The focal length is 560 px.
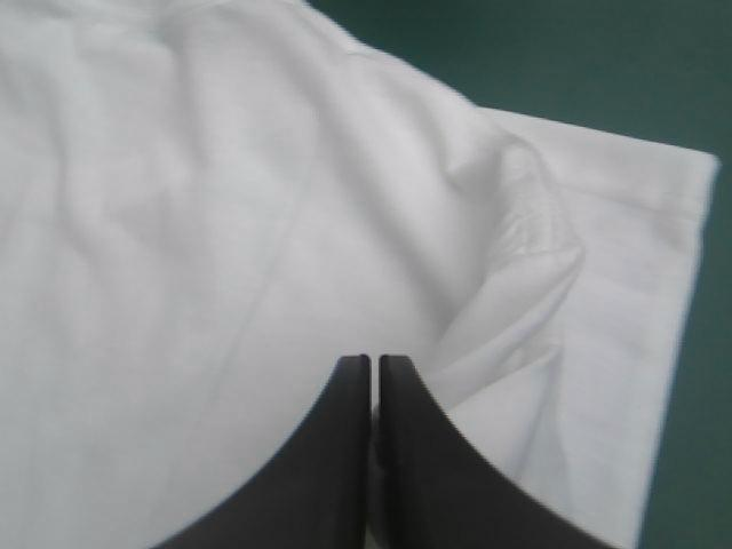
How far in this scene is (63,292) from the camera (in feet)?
0.779

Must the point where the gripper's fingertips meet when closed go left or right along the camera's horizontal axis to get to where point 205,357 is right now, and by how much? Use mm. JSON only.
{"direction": "left", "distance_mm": 63}

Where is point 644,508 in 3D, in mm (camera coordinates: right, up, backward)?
(88, -82, -180)

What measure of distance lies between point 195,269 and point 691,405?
0.184m

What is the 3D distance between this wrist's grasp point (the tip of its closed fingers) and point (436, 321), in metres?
0.088

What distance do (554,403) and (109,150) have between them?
0.208 metres

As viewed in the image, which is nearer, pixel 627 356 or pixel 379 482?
pixel 379 482

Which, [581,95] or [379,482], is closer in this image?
[379,482]

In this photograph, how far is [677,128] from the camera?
0.681ft

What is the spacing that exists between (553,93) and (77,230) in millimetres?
204

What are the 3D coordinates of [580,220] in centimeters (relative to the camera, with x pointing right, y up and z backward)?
(7.8, 1.0, -20.6)

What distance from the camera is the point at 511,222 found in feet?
0.656

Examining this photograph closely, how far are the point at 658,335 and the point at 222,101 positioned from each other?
192 millimetres

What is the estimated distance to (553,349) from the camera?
0.620 feet

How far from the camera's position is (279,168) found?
23.2 centimetres

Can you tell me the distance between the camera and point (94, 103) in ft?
0.844

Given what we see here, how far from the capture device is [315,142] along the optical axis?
0.760ft

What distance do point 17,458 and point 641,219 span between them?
25.3cm

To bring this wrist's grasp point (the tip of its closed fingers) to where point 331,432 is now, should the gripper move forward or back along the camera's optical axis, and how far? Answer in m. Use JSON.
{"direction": "back", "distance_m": 0.036}

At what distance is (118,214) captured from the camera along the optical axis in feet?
0.791

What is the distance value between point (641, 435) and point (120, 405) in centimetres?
18.7

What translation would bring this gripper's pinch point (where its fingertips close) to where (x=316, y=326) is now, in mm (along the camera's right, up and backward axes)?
(-20, 2, -91)

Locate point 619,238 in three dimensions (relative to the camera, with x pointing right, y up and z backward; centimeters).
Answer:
(9.0, 0.3, -20.2)

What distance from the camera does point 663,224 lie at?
0.200 meters
